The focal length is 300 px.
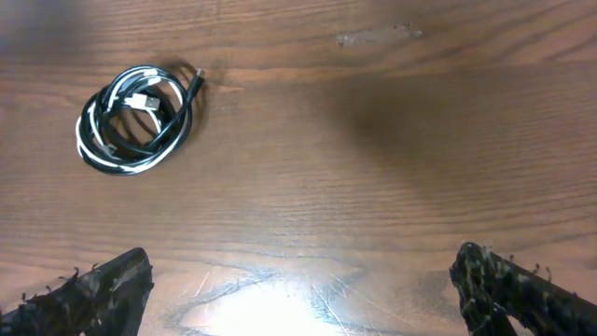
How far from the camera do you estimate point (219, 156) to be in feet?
0.993

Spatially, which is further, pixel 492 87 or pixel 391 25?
pixel 391 25

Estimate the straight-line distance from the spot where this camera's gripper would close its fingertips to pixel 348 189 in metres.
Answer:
0.192

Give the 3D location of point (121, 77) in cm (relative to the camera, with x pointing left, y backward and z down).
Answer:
(16.6, -28.6, -8.5)

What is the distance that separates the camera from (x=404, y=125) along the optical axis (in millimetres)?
282

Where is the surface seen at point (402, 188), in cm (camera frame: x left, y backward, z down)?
(-9.6, -27.3, 1.9)

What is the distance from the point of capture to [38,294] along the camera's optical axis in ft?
1.009

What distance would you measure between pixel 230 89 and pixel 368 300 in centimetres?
24.1

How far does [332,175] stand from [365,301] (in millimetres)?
114

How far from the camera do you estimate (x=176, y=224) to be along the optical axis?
29.8cm

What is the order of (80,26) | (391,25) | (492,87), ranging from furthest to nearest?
1. (80,26)
2. (391,25)
3. (492,87)

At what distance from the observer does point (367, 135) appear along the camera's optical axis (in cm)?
28.5

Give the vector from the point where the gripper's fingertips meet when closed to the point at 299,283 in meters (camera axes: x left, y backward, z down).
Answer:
(-0.004, -0.178, 0.070)

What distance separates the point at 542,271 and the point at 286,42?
309 mm

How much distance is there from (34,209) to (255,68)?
0.926 feet

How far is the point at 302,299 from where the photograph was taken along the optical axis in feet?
0.888

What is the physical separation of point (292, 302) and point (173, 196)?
0.506 ft

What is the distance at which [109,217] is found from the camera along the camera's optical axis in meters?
0.310

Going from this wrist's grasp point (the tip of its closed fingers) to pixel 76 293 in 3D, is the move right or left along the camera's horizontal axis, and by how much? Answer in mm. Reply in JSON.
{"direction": "left", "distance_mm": 49}

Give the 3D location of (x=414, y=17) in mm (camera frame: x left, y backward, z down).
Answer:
(-117, -296, -147)

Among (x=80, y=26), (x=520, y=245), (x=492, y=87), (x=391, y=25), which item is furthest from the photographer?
(x=80, y=26)

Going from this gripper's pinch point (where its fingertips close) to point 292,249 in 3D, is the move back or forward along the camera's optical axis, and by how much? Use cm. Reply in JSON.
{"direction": "forward", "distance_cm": 18.4}

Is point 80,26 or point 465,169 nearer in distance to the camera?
point 465,169

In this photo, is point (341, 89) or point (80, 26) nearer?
point (341, 89)

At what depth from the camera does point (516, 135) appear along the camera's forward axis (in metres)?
0.266

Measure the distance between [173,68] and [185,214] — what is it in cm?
15.7

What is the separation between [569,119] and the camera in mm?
262
